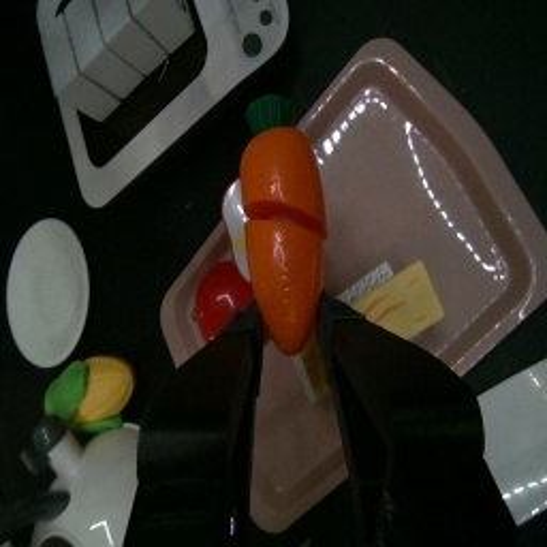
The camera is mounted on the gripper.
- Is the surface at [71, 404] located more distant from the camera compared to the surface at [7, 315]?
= No.
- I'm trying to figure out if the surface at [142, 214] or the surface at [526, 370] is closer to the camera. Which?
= surface at [526, 370]
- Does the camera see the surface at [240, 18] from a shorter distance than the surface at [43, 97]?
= Yes.
